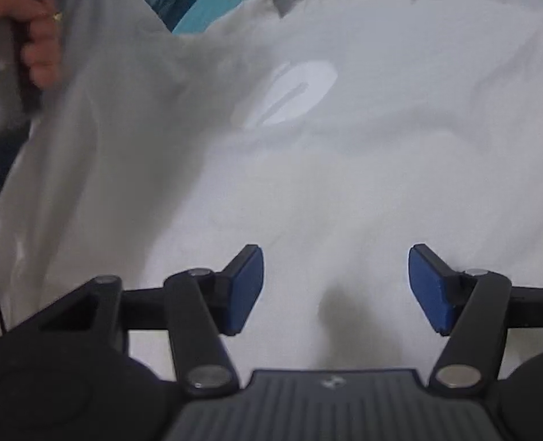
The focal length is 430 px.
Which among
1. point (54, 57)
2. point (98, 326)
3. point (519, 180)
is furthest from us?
point (54, 57)

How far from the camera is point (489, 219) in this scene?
17.7 centimetres

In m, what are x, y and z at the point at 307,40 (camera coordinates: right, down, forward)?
(0.029, -0.161, 0.357)

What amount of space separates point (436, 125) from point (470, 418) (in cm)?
19.9

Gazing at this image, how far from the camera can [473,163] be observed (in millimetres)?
196

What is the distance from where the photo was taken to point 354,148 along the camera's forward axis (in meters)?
0.241

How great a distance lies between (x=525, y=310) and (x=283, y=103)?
0.851 ft

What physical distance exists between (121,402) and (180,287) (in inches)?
1.71

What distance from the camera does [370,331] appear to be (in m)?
0.178

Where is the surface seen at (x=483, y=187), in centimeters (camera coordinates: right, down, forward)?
(10.1, -1.4, 18.7)

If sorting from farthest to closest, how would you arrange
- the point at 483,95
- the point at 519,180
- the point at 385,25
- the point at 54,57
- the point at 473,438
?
the point at 385,25 > the point at 54,57 > the point at 483,95 > the point at 519,180 > the point at 473,438

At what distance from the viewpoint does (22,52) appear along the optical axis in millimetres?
225

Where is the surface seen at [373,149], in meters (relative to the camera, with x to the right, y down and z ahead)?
(0.057, -0.040, 0.233)

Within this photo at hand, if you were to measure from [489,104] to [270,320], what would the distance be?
0.543ft

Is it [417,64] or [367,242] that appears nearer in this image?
[367,242]

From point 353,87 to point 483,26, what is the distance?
0.103 meters

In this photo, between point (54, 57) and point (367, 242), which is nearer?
point (367, 242)

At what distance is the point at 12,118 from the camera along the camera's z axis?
226 millimetres

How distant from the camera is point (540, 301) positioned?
3.23 inches

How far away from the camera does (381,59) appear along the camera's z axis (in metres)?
0.286

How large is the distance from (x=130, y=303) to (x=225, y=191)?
191 mm

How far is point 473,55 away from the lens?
0.232m
